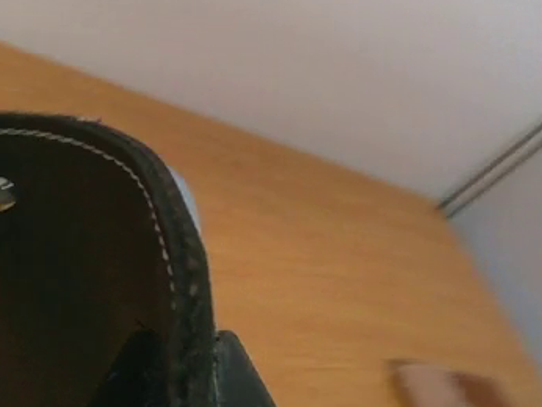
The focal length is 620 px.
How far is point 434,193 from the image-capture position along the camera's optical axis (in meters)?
1.01

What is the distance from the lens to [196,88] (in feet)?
2.27

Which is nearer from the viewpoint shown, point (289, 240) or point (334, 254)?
point (289, 240)

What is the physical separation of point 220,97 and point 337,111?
0.539 feet

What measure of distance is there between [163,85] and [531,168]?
56.9 cm

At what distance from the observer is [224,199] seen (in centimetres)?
63.5

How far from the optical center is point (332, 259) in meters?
0.70

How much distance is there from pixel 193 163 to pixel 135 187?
0.54 metres

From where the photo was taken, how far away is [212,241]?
0.58m

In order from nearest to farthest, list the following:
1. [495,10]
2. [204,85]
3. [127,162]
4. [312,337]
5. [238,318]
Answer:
[127,162] < [238,318] < [312,337] < [204,85] < [495,10]

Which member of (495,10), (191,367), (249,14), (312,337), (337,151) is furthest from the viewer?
(337,151)

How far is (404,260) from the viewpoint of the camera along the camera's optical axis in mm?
807

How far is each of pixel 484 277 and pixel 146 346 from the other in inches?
36.91

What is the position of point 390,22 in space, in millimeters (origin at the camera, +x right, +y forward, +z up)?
(135, 707, 206)

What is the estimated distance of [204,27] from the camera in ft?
2.07

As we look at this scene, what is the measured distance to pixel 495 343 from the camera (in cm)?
82.0

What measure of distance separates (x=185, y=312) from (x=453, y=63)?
2.531ft

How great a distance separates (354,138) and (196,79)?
0.26m

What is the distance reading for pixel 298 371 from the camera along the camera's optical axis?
541mm

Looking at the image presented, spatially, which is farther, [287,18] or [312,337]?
[287,18]

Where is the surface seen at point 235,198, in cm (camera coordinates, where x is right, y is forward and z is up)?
(-3.8, 65.0, 0.6)

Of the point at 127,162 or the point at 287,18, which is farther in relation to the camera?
the point at 287,18

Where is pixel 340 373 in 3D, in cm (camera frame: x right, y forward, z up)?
(6.0, 57.8, -15.1)
